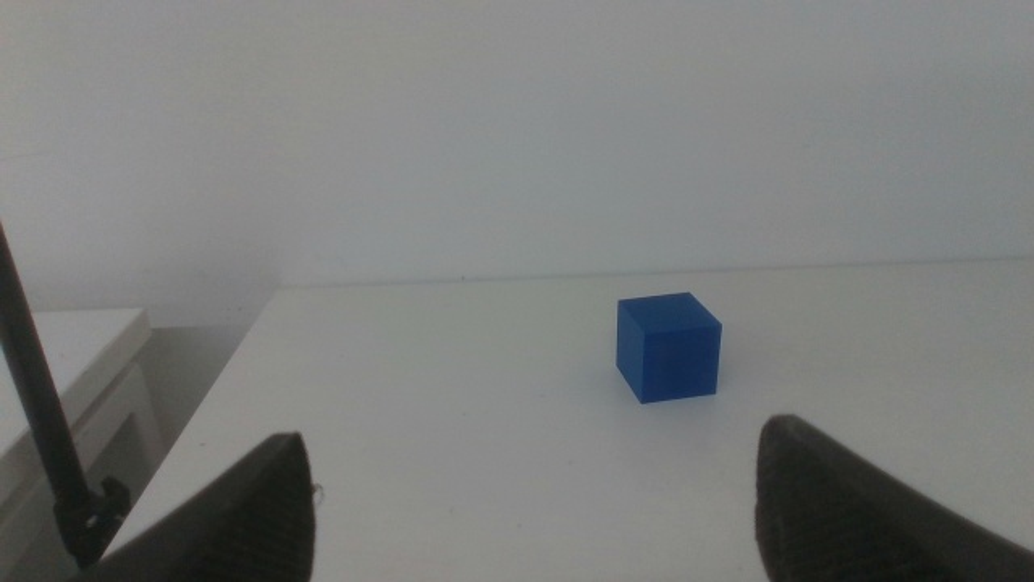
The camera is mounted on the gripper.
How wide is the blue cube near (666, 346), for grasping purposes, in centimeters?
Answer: 6.8 cm
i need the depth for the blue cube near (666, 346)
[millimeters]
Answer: 449 mm
